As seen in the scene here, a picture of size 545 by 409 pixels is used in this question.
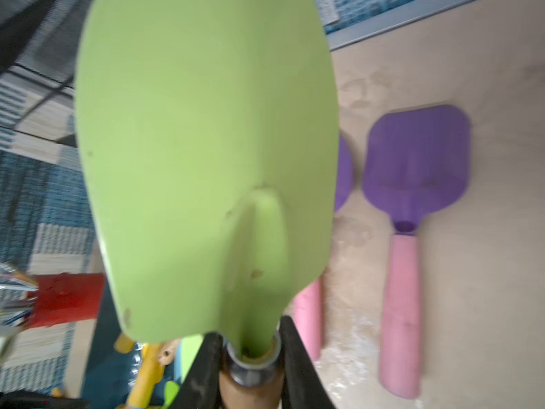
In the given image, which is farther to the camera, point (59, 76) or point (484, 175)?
point (59, 76)

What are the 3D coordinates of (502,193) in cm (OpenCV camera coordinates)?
(15.5, -0.7, 17.4)

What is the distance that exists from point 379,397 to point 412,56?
271mm

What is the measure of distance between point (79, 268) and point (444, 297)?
789mm

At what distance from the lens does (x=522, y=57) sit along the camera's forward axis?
18.2 centimetres

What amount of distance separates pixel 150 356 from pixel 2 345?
0.489ft

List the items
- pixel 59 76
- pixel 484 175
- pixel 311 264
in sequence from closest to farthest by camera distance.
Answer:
pixel 311 264 → pixel 484 175 → pixel 59 76

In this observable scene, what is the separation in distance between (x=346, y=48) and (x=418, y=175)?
0.532 feet

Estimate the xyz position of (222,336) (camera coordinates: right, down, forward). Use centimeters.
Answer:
(-1.7, 4.1, 7.7)

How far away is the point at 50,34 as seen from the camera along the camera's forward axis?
36.0 cm

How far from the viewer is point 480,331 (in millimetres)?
167

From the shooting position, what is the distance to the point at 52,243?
1.775ft

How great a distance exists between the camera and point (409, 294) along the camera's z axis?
171 millimetres

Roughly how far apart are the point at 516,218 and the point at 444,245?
0.137ft

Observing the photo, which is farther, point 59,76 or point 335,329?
point 59,76

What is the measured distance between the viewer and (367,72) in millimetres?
241

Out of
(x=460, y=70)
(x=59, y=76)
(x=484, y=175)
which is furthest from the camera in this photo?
(x=59, y=76)

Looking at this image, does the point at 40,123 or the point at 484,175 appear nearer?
the point at 484,175

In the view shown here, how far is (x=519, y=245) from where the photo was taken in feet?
0.542

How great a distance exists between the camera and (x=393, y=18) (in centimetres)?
25.1

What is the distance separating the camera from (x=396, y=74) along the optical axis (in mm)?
226

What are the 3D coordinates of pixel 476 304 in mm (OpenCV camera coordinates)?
(136, 63, 171)
